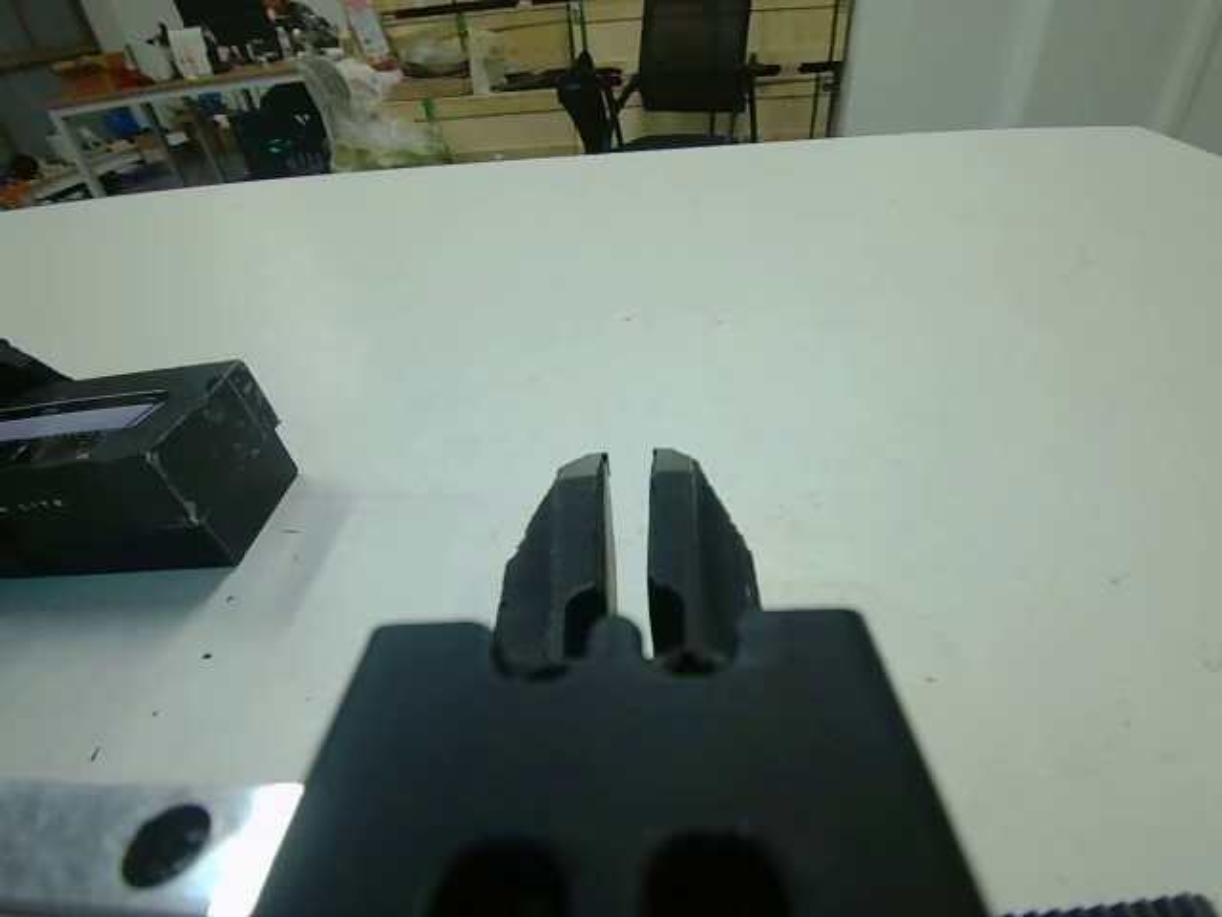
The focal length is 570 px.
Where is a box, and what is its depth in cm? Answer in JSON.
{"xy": [159, 469], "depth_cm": 15.7}
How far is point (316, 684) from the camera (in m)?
0.147
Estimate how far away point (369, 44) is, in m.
2.842
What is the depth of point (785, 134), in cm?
264.1
